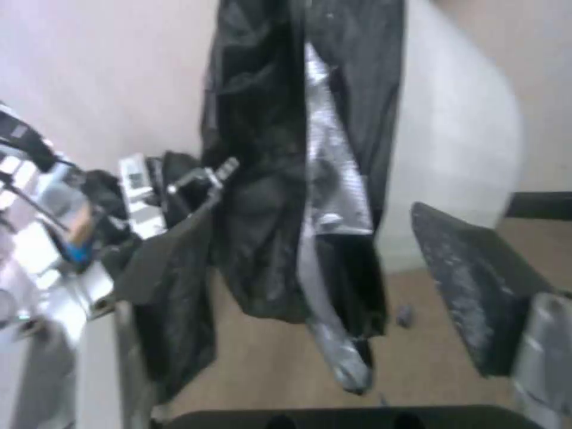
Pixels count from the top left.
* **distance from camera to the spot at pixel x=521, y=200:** 57.2 cm
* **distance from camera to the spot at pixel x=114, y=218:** 67.7 cm
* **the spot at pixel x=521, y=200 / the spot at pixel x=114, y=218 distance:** 87.7 cm
